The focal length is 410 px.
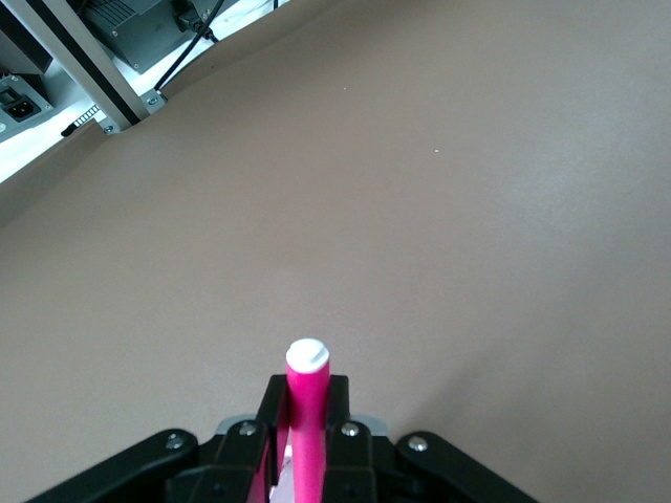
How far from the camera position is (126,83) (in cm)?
42.5

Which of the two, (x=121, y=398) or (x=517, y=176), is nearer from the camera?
(x=121, y=398)

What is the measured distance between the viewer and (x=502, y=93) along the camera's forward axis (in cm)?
42.2

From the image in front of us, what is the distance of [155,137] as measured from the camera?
462 mm

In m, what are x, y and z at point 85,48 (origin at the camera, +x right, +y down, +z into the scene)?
(-0.237, -0.192, 0.377)

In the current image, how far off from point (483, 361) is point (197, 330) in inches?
9.60

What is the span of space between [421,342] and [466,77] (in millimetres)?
294

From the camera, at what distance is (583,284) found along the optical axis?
33.1 centimetres

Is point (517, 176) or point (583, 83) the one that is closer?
point (517, 176)

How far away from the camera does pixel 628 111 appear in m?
0.393

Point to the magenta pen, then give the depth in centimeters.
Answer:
(306, 419), 14.5 centimeters

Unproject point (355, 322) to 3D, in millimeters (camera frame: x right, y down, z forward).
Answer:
(15, 59, 345)

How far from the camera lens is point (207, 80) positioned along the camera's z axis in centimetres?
49.1

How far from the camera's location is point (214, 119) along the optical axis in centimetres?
46.1

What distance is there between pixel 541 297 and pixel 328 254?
18.4cm

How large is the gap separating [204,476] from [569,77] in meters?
0.487

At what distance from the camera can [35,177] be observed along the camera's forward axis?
0.462m

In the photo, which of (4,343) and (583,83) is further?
(583,83)
